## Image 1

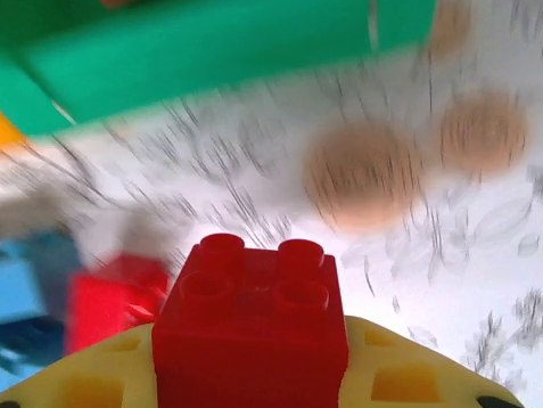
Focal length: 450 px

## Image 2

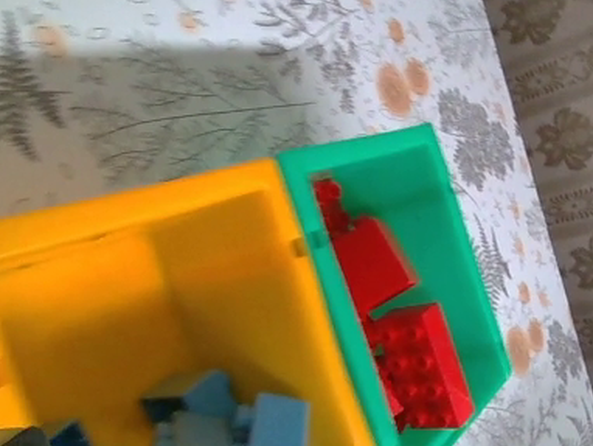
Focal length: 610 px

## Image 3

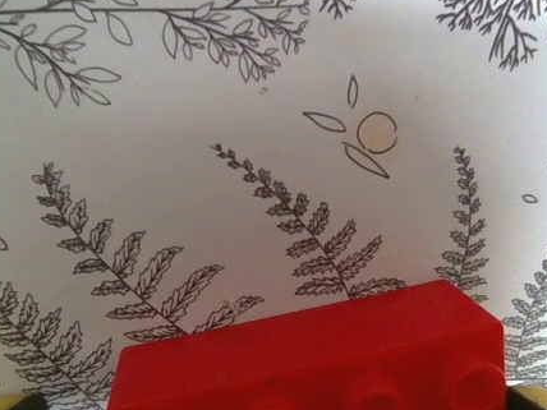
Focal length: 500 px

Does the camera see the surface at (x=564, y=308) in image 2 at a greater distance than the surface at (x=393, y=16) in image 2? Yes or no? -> Yes.
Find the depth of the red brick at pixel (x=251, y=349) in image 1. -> Approximately 0.069 m.
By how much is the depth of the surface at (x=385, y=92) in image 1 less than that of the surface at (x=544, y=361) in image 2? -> 0.373 m.
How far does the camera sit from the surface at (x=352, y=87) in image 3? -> Approximately 0.086 m.
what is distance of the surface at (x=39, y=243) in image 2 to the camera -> Approximately 0.157 m.
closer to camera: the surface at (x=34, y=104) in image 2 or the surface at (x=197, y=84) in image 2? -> The surface at (x=34, y=104) in image 2.
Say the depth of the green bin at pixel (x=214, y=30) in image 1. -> Approximately 0.112 m.
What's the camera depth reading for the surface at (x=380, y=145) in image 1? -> Approximately 0.154 m.
